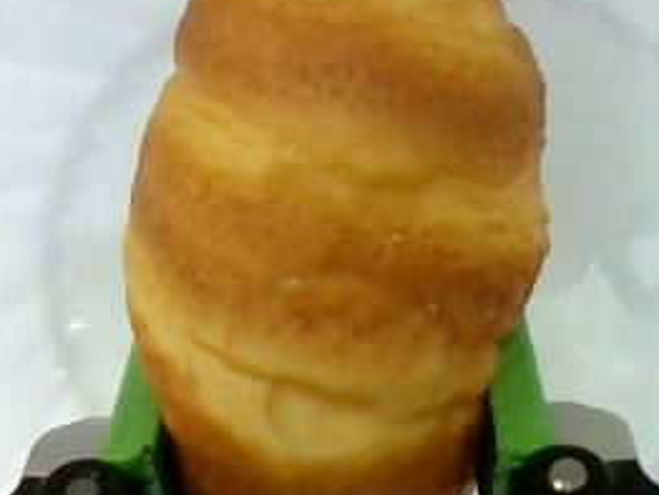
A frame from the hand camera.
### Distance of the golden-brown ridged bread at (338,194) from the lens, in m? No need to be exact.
About 0.10 metres

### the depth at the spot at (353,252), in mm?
About 105 millimetres

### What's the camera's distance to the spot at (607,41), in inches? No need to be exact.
About 5 inches

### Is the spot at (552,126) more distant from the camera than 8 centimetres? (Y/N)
Y

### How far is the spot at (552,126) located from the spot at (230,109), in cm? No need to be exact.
About 5 centimetres

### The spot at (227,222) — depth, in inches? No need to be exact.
About 4 inches

